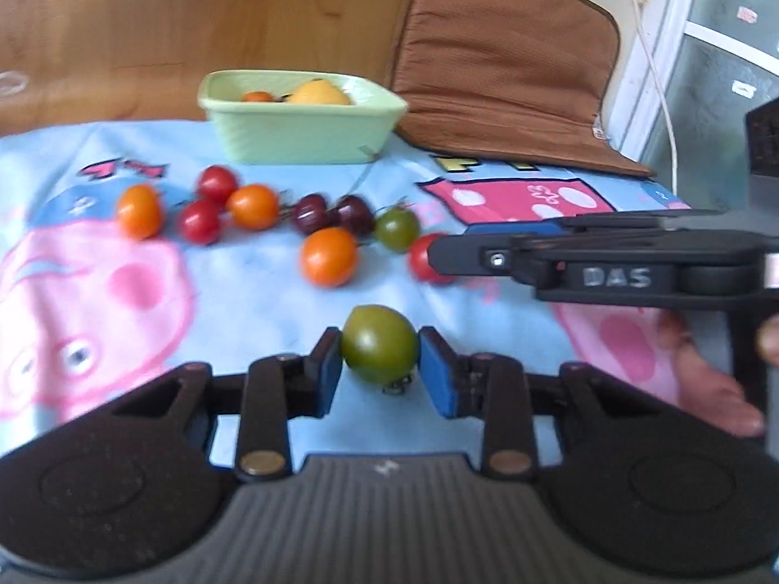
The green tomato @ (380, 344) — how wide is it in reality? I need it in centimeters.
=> Just about 2.8 centimeters.
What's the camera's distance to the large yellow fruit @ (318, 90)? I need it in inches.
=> The large yellow fruit @ (318, 90) sits about 12.7 inches away.
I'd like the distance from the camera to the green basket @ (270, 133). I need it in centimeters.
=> It's 30.3 centimeters away.
